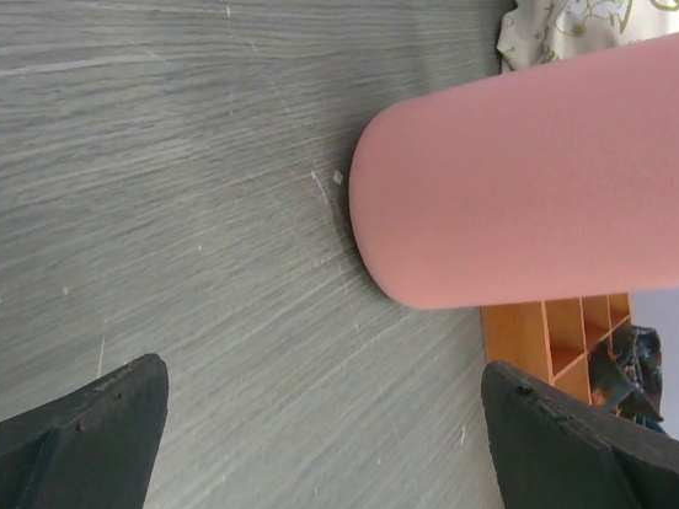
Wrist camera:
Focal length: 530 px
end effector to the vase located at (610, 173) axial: 0.09 m.
